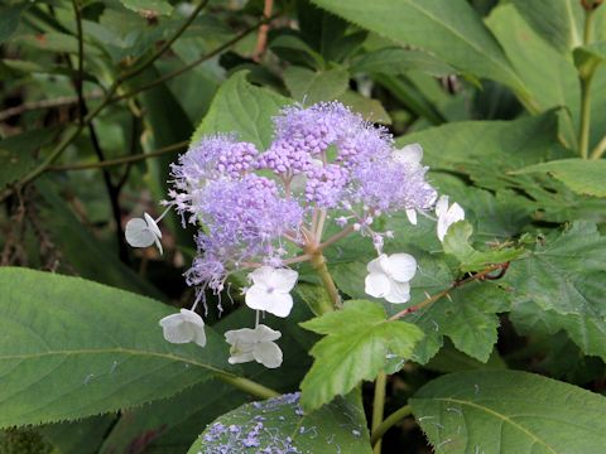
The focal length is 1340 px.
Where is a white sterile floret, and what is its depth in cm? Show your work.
Location: (254, 346)
Edges: (225, 338), (280, 351)
Size in the image = sqrt((280 - 225)^2 + (351 - 338)^2) = 57 px
Physical size ≈ 2.5 cm
Depth = focal length * physical size / size in the image = 1340 * 2.5 / 57 = 58.8 cm
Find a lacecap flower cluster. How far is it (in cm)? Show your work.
Location: (291, 213)
Edges: (136, 246), (422, 155)
Size in the image = sqrt((422 - 136)^2 + (246 - 155)^2) = 300 px
Physical size ≈ 12.9 cm
Depth = focal length * physical size / size in the image = 1340 * 12.9 / 300 = 57.6 cm
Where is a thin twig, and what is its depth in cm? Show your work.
Location: (121, 159)
Edges: (47, 169), (186, 146)
Size in the image = sqrt((186 - 47)^2 + (169 - 146)^2) = 141 px
Physical size ≈ 8.6 cm
Depth = focal length * physical size / size in the image = 1340 * 8.6 / 141 = 81.7 cm
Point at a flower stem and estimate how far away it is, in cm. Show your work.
Location: (586, 91)
Edges: (583, 158), (590, 8)
Size in the image = sqrt((590 - 583)^2 + (158 - 8)^2) = 150 px
Physical size ≈ 9.0 cm
Depth = focal length * physical size / size in the image = 1340 * 9.0 / 150 = 80.4 cm
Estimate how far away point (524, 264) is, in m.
0.621
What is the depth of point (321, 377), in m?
0.540
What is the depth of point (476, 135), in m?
0.787
